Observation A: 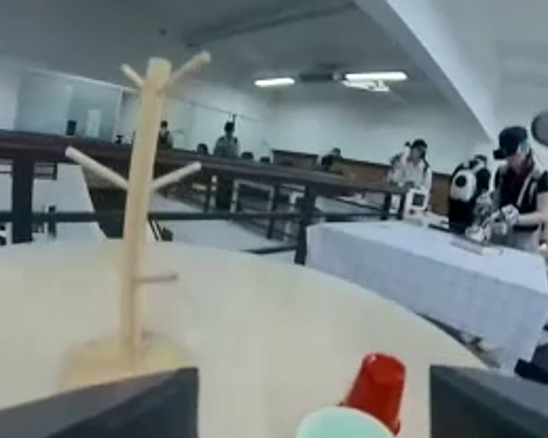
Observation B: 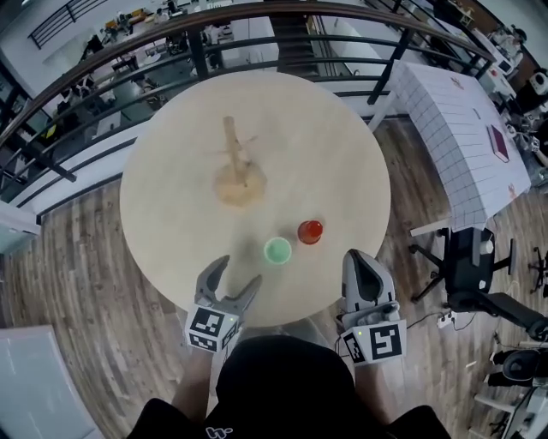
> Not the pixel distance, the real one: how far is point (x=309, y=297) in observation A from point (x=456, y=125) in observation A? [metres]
Point (x=309, y=297) in observation A and point (x=456, y=125) in observation A are 5.76 m apart.
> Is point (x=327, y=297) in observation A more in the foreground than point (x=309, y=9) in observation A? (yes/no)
Yes.
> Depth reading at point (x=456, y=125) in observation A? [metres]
The camera sees point (x=456, y=125) in observation A at a depth of 5.06 m.
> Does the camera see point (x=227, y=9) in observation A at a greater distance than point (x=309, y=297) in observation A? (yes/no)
Yes.
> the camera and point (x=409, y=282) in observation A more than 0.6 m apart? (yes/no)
Yes.
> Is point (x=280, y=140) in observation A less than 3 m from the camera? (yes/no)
No.
